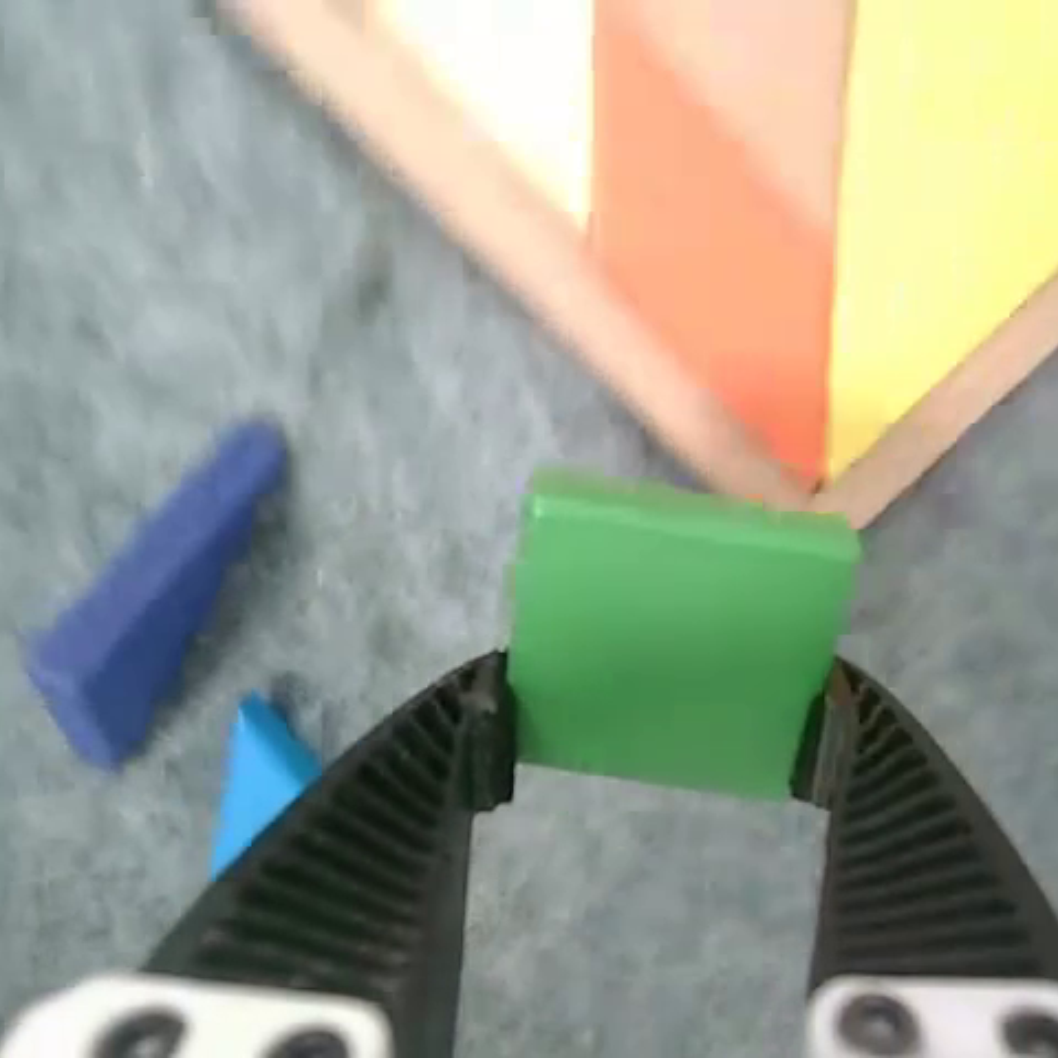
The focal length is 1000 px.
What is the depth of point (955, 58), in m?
0.140
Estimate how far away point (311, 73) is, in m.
0.137
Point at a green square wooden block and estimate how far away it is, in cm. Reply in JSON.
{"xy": [679, 640], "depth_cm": 11.7}
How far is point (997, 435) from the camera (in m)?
0.165
